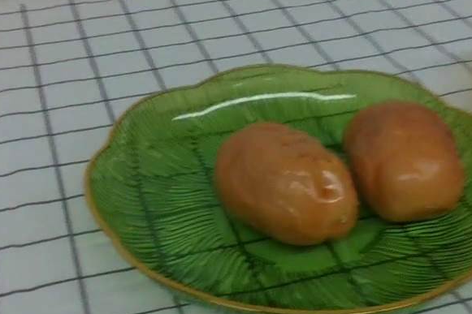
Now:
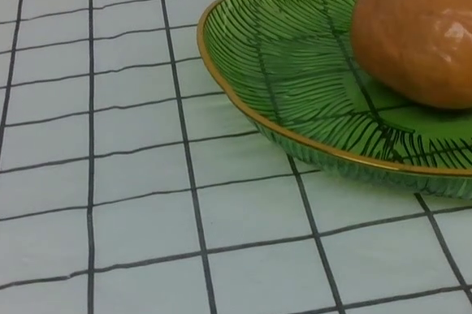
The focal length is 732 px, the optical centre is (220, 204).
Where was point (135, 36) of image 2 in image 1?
[27, 174]
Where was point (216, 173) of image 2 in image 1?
[110, 307]
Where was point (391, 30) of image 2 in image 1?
[250, 184]
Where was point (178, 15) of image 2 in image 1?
[66, 151]
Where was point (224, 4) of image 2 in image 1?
[106, 152]
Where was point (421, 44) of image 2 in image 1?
[274, 197]
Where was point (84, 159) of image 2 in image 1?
out of view
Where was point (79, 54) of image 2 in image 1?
out of view
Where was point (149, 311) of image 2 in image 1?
out of view
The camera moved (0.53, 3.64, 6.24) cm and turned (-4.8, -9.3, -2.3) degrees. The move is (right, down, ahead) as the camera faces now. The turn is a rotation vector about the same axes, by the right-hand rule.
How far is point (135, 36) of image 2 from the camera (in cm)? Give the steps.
Same point in image 1: (27, 174)
Lens distortion: small
Corrected for the turn = (27, 174) rotated by (4.8, 9.3, 2.3) degrees = (152, 109)
Parallax in y = 109 - 36 = 73 px
Pixels from centre = 109 - 204 = -95 px
Depth = (focal length * move down - pixels from centre * move ahead) / parallax = (732 * 3.64 - (-95) * 6.24) / 73 = (2664.48 - (-592.8)) / 73 = 3257.28 / 73 = 44.6 cm
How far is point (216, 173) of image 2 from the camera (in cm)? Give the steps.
Same point in image 1: (110, 307)
Lens distortion: small
Corrected for the turn = (110, 307) rotated by (4.8, 9.3, 2.3) degrees = (227, 242)
Parallax in y = 242 - 173 = 69 px
Pixels from centre = 242 - 204 = 38 px
Depth = (focal length * move down - pixels from centre * move ahead) / parallax = (732 * 3.64 - 38 * 6.24) / 69 = (2664.48 - 237.12) / 69 = 2427.36 / 69 = 35.2 cm
